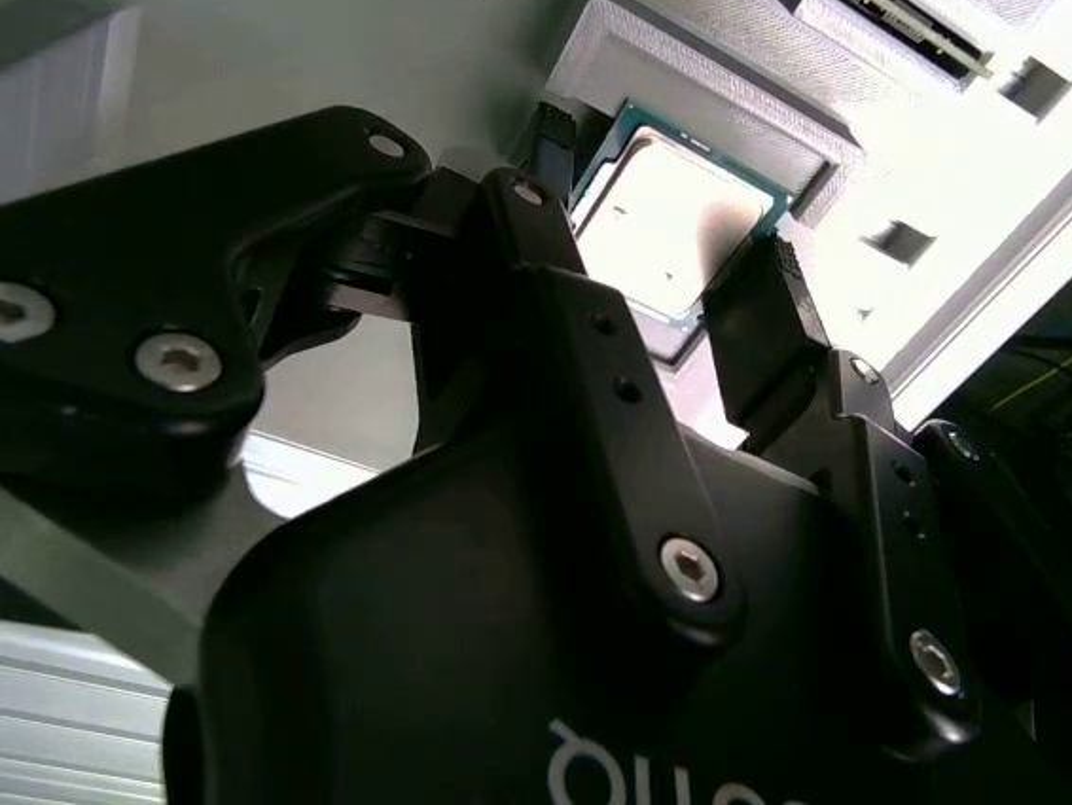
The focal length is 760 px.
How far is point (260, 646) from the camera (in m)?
0.056
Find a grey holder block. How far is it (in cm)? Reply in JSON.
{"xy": [625, 55], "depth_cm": 12.7}
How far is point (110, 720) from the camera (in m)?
0.294
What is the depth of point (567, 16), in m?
0.132
